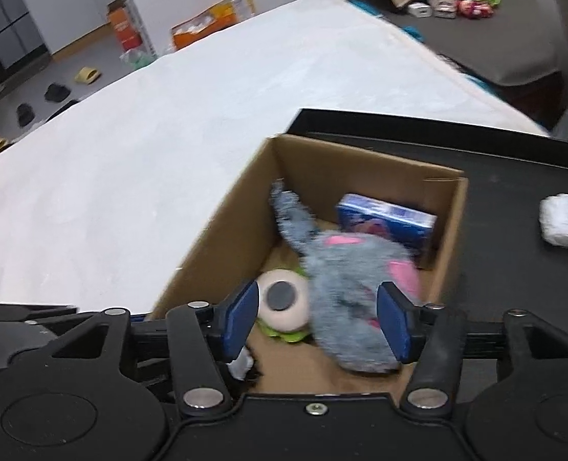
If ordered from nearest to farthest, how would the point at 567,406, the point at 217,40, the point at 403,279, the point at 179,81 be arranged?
the point at 567,406 < the point at 403,279 < the point at 179,81 < the point at 217,40

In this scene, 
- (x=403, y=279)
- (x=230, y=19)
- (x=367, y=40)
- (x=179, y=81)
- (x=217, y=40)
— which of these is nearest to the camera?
(x=403, y=279)

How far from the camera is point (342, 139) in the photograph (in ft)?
1.366

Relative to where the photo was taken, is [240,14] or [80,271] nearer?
[80,271]

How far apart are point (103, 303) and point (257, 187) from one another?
215 mm

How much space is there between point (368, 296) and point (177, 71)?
577mm

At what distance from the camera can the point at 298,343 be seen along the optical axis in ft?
0.923

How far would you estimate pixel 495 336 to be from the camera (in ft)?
0.266

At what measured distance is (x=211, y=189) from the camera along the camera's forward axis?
423 millimetres

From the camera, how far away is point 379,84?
464mm

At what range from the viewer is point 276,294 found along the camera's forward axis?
28.3 centimetres

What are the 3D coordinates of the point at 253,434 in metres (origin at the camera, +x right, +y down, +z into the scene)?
(-0.005, 0.031, 0.052)

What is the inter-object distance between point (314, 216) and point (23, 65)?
11.252 ft

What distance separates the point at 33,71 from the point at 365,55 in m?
2.951

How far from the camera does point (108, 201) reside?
0.463 m

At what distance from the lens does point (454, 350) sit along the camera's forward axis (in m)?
0.072

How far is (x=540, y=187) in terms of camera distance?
12.21 inches

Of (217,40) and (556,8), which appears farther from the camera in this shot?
(217,40)

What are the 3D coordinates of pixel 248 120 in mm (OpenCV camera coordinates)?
(-47, -142, 482)

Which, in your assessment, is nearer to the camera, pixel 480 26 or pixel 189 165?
pixel 189 165

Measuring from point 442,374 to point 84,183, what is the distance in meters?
0.551

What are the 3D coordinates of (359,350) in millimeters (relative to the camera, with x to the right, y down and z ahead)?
(47, 77, 231)

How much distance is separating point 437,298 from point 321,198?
0.156 metres
